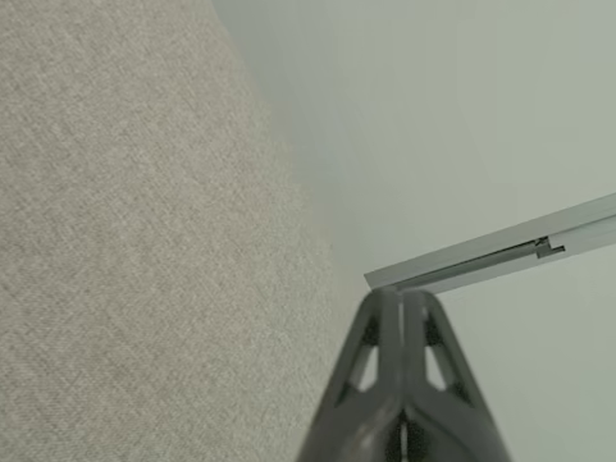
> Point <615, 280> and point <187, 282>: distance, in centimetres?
Approximately 54.4 cm.
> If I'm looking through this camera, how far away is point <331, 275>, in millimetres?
It's about 368 mm away.
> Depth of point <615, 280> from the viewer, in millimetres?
Close to 642 mm.
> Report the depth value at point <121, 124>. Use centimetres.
Somewhere near 24.4 cm.
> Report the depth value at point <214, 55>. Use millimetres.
331 mm, roughly.
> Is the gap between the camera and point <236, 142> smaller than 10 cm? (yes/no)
No
